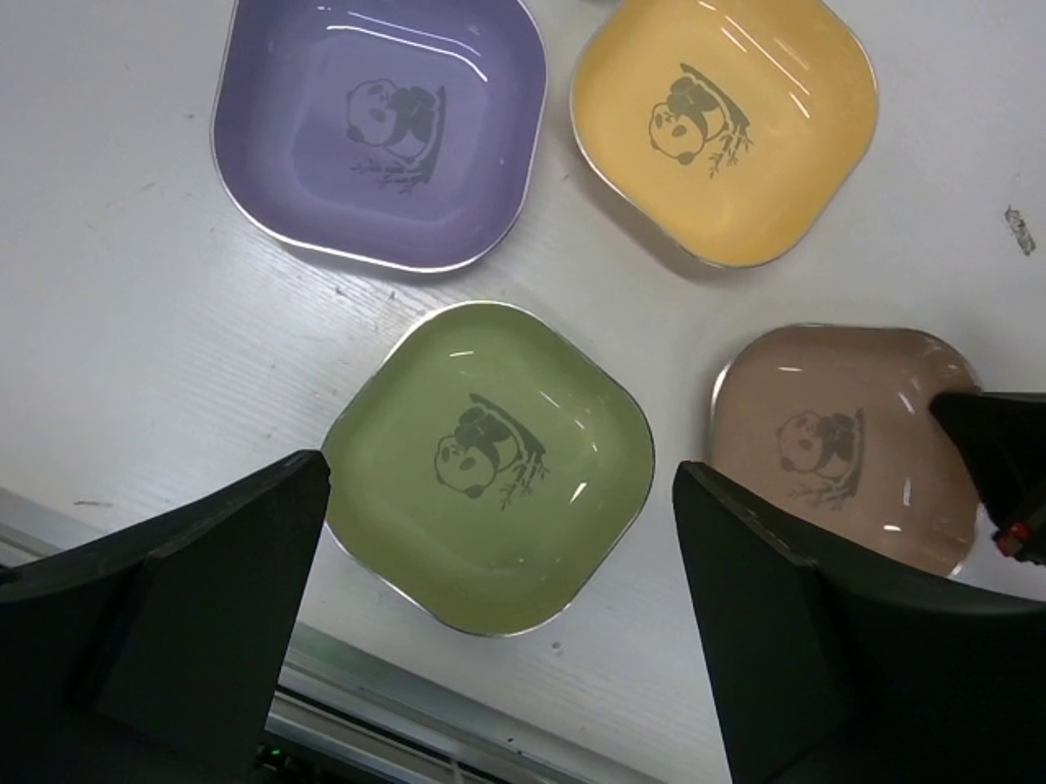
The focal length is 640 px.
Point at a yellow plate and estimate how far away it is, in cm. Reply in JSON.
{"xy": [724, 113], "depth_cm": 34.6}
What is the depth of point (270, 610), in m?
0.12
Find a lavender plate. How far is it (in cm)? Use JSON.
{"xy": [376, 121], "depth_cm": 32.0}
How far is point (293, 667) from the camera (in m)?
0.34
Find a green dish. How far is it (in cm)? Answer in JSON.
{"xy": [492, 458], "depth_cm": 33.8}
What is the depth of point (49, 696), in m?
0.07
